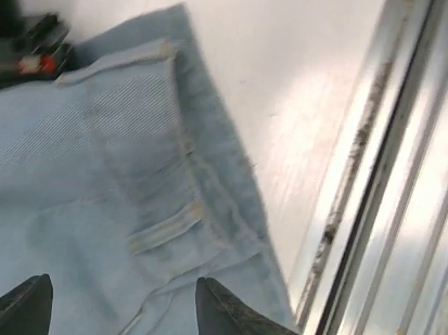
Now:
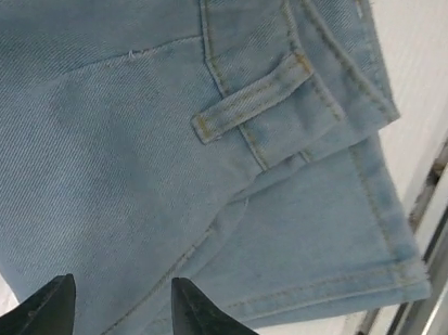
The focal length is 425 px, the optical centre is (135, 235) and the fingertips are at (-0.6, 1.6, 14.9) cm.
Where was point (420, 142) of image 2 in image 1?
[312, 217]
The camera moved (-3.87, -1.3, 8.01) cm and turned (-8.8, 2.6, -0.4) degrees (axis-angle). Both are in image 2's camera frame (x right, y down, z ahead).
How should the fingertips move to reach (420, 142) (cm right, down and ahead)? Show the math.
Match in image 1: (312, 217)
Lens distortion: small
Without the rotation = (312, 217) rotated by (8.8, -2.6, 0.4) degrees = (293, 153)
Shift in x = 293 - 420 = -127 px
Pixels from centre = 293 - 135 = 158 px
Depth = (focal length * move right - pixels from centre * move ahead) / shift = (425 * (-3.87) - 158 * 8.01) / (-127) = (-1644.75 - 1265.58) / (-127) = -2910.33 / (-127) = 22.9 cm
Right of the camera ~ 15.6 cm
Down from the camera ~ -5.1 cm
From the fingertips = (right, down, depth) - fingertips = (15.6, -5.1, 22.9) - (-0.6, 1.6, 14.9) = (16.2, -6.7, 8.0) cm
Between the fingers? no
